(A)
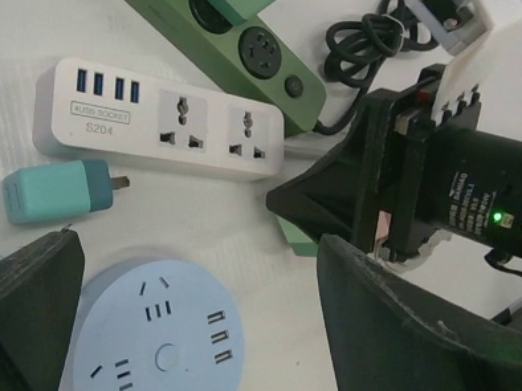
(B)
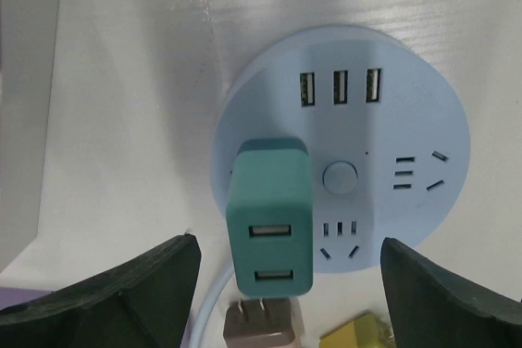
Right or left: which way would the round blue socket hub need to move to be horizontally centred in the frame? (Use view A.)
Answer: Right
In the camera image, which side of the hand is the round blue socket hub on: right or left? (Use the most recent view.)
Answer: Right
